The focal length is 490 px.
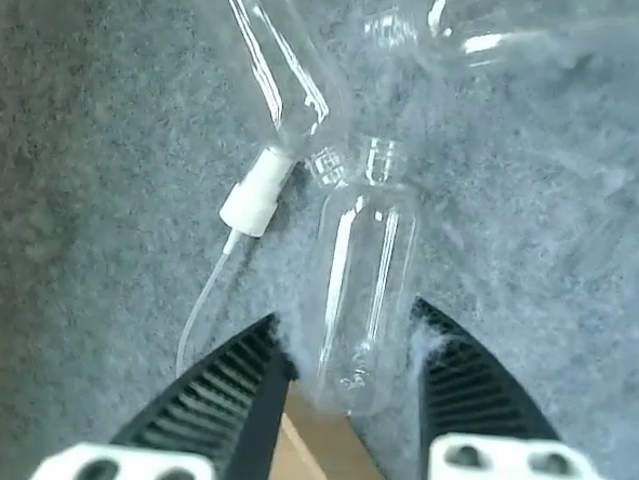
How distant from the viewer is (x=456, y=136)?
0.199 meters

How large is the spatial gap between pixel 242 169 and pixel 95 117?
9.6 cm

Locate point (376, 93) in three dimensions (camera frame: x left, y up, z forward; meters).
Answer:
(-0.024, 0.062, 0.208)

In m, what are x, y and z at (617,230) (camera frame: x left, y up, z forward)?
(-0.111, 0.003, 0.183)

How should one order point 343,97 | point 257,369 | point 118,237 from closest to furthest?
point 257,369 → point 343,97 → point 118,237

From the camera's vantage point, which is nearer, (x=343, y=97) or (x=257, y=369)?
(x=257, y=369)

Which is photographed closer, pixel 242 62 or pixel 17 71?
pixel 242 62

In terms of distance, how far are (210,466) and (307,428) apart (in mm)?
143

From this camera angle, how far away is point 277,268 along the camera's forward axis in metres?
0.241

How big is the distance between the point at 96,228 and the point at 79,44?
0.100 m

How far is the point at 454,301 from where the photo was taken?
21.0 cm

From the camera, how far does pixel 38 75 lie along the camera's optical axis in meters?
0.278

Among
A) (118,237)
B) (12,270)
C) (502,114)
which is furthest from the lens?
(12,270)

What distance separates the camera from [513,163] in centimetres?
19.3

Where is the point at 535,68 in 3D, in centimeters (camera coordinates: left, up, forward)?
(-8.1, 6.4, 18.4)

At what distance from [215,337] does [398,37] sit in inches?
6.81

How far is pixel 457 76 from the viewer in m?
0.195

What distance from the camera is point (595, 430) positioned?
0.648ft

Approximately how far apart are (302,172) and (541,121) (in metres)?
0.101

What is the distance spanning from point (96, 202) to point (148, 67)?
0.271 feet

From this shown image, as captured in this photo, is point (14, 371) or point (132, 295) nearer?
point (132, 295)

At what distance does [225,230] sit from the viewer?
249 millimetres

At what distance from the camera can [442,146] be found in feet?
0.661
